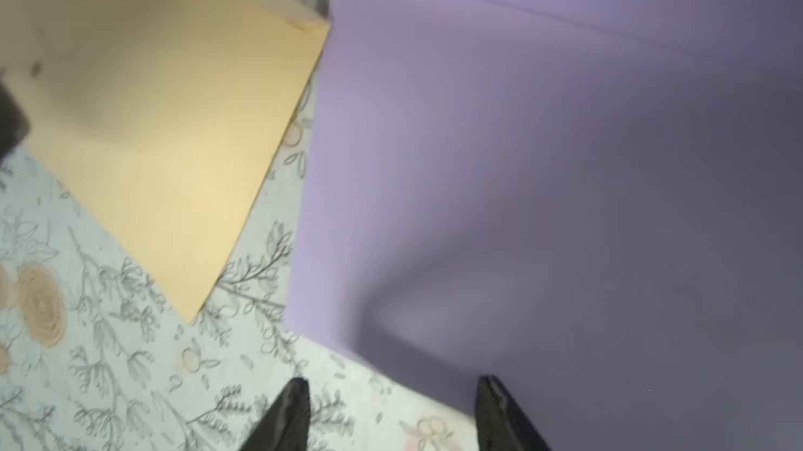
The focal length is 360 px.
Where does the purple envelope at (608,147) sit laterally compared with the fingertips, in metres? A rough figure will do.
Just about 0.05 m right.
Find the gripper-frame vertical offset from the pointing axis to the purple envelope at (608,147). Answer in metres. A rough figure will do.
Move 0.06 m up.
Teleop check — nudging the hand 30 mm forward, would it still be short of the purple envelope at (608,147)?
nope
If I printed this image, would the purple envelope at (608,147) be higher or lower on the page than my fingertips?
The purple envelope at (608,147) is higher in the image.
